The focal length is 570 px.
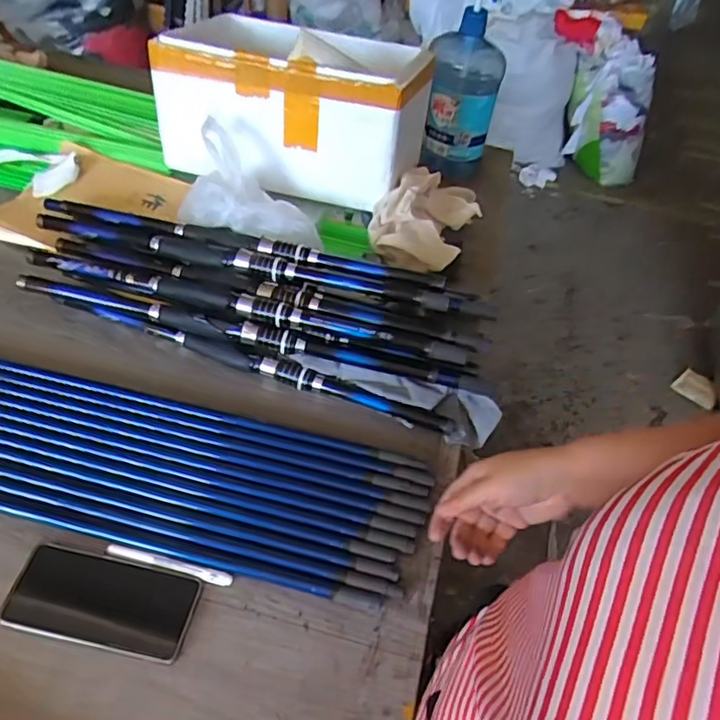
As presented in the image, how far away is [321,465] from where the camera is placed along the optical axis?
1.994 feet

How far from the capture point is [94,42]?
7.743 feet

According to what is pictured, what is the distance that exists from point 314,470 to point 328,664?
0.623 feet

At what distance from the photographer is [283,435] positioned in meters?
0.622

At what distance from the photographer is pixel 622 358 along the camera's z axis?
1887mm

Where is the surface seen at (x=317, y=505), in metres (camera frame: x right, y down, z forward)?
(-0.043, 0.148, 0.576)

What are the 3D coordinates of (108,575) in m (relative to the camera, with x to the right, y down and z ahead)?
(-0.233, 0.200, 0.519)

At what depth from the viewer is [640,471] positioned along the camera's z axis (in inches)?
17.60

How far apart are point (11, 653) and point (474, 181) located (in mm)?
941

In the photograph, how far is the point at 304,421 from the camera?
0.630 m

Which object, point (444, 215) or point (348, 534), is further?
point (444, 215)

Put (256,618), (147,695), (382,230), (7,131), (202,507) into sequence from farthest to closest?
(7,131), (382,230), (202,507), (256,618), (147,695)

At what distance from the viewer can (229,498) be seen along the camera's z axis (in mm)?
573

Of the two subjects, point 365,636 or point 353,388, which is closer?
point 365,636

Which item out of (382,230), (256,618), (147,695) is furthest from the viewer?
(382,230)

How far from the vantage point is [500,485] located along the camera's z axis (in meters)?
0.464

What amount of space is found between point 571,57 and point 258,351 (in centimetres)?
238.5

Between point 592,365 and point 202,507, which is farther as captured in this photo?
point 592,365

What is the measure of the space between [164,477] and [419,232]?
0.453m

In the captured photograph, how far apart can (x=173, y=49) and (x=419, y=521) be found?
65.9 cm

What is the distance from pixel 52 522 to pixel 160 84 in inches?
22.15

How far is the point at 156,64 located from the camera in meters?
0.782

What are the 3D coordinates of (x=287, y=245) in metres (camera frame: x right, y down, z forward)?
(-0.088, -0.137, 0.709)
